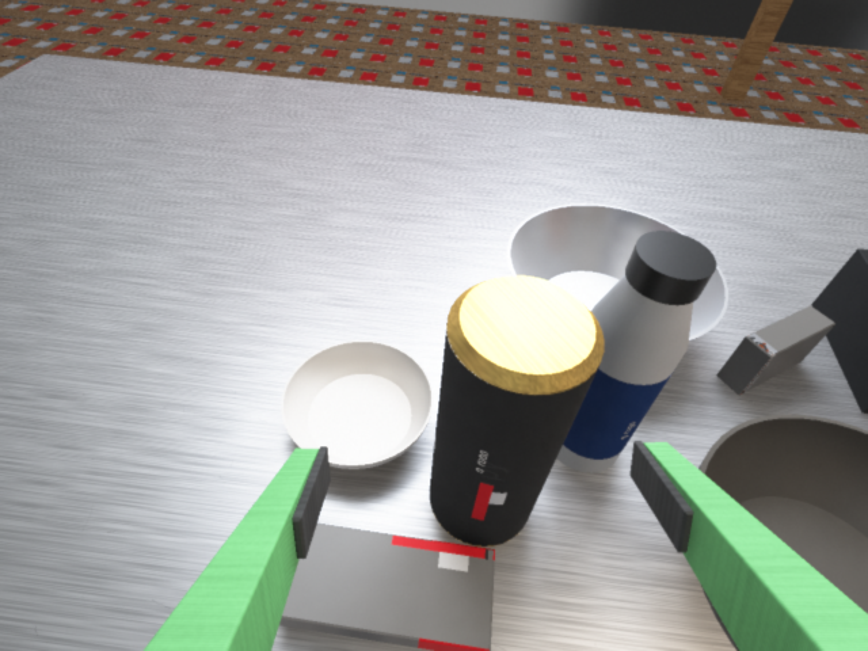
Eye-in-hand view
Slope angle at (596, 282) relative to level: 0 degrees
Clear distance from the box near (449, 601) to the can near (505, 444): 0.4 centimeters
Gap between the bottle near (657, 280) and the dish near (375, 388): 6.6 centimeters
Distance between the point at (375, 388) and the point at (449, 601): 12.6 centimeters
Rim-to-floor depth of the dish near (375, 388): 1.8 centimeters
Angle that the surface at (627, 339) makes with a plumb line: 18 degrees
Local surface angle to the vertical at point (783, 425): 10 degrees
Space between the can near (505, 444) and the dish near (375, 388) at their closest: 1.3 centimeters
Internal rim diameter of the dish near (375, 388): 8.1 centimeters
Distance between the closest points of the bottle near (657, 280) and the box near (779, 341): 8.9 centimeters
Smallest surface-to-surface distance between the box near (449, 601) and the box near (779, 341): 19.4 centimeters
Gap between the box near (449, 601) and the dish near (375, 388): 2.7 centimeters
